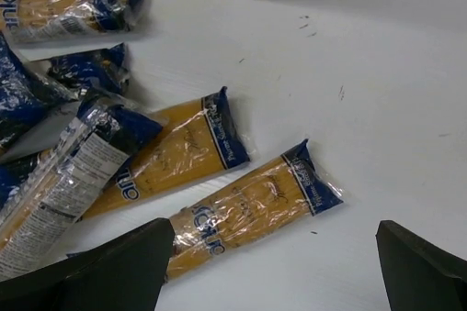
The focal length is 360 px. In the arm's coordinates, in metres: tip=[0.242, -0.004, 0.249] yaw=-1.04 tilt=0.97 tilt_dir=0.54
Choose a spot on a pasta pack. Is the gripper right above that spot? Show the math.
Pasta pack: pixel (282, 192)
Where the gripper would land: (286, 222)
Error right in the picture ≈ -0.004 m
Error up in the picture ≈ 0.029 m
Picture right, in the arm's axes = (cos(yaw), sin(yaw)) = (cos(-1.04), sin(-1.04)) = (0.506, -0.862)
Picture up, in the arm's axes = (-sin(yaw), cos(yaw)) = (0.862, 0.506)
Move = error right · picture right + error up · picture up = -0.004 · (0.506, -0.862) + 0.029 · (0.862, 0.506) = (0.023, 0.018) m
New position = tip + move = (0.242, -0.004) + (0.023, 0.018) = (0.265, 0.014) m
Distance to move = √(0.023² + 0.018²) = 0.029 m
Lined up (within 0.02 m)? 0.029 ≥ 0.02, so no
